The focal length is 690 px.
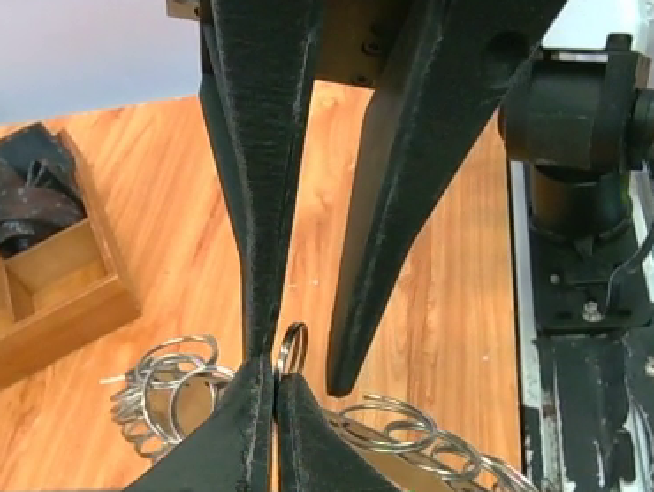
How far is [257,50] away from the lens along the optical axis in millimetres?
117

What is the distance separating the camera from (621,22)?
1.289 ft

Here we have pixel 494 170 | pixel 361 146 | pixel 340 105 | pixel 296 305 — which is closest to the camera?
pixel 361 146

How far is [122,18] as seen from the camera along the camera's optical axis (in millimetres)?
780

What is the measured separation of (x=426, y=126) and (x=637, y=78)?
1.043 feet

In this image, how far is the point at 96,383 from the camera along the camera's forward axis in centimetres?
51.8

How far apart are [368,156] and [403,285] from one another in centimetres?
36.8

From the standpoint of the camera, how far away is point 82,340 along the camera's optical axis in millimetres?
544

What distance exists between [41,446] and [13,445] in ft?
0.086

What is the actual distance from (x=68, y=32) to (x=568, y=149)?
61.8 cm

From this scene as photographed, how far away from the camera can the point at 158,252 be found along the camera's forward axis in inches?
23.93

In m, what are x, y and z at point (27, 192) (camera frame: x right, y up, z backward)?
(-0.253, 0.046, -0.569)

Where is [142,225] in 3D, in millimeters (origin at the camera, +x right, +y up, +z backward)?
(-174, 19, -640)

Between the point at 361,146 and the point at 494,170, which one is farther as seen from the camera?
the point at 494,170

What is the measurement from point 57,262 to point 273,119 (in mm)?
520

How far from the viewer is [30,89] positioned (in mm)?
867

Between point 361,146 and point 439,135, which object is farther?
point 361,146

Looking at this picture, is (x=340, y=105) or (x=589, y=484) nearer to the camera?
(x=589, y=484)

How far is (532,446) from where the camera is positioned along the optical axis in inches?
16.09

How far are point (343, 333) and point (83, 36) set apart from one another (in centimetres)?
76.4

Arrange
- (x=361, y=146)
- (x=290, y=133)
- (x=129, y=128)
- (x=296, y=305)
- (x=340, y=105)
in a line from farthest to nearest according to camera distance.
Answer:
(x=129, y=128)
(x=340, y=105)
(x=296, y=305)
(x=361, y=146)
(x=290, y=133)

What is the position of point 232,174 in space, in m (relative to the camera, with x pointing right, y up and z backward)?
(-0.023, 0.017, -0.169)

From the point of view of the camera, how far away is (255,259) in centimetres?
13.6
